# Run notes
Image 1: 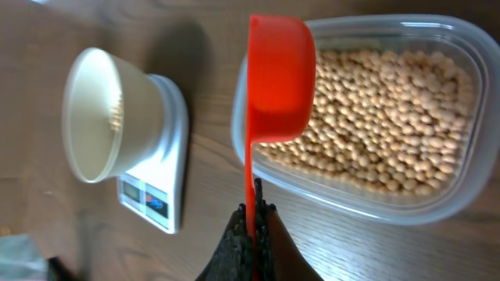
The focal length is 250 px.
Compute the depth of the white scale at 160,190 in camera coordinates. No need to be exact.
14 in
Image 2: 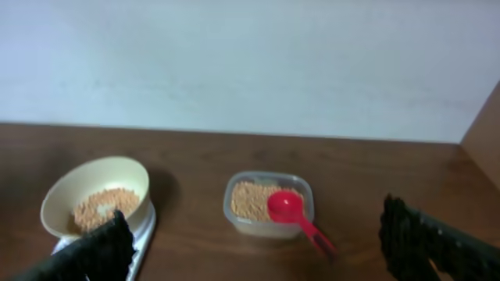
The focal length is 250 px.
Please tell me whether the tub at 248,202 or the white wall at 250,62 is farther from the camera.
The white wall
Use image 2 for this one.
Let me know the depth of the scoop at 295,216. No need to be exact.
17 in
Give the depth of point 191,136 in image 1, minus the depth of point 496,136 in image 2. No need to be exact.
-9 in
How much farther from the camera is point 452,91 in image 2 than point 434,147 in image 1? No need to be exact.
18 in
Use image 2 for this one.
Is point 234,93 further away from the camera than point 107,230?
Yes
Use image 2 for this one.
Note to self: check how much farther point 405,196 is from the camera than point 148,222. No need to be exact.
3 in
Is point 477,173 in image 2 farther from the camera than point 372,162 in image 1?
Yes
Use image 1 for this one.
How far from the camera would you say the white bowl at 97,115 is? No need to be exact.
15 in
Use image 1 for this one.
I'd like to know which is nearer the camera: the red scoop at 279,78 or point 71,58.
The red scoop at 279,78
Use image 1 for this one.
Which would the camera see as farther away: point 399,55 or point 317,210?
Point 317,210
